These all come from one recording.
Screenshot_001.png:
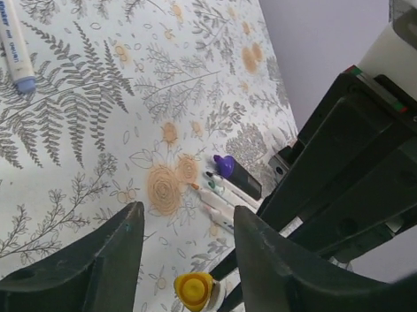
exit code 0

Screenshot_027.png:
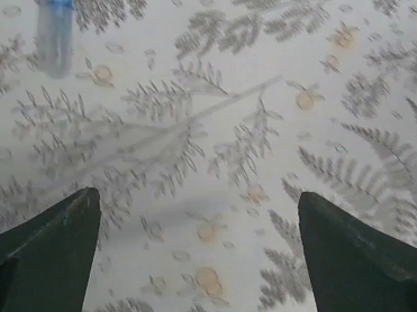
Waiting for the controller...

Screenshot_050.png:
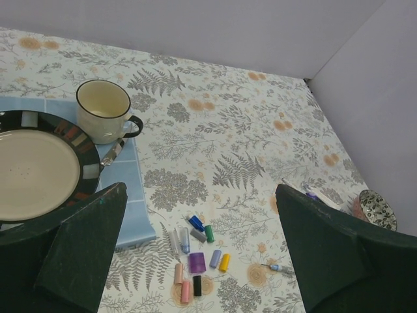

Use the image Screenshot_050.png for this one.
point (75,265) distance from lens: 92mm.
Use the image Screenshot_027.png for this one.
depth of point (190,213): 229mm.
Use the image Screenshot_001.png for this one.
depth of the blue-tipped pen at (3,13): 205mm.
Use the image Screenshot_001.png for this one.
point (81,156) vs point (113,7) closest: Point (81,156).
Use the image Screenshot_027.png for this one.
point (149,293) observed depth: 227mm.
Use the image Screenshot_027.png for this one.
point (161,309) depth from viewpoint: 228mm.
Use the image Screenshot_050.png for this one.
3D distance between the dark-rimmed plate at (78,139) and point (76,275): 400mm.
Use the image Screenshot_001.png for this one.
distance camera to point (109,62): 279mm.
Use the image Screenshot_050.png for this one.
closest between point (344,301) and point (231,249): Point (344,301).
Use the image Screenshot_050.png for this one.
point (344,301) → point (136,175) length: 436mm.
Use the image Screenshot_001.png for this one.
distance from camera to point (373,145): 149mm.
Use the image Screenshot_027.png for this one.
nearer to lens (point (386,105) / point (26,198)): Point (26,198).
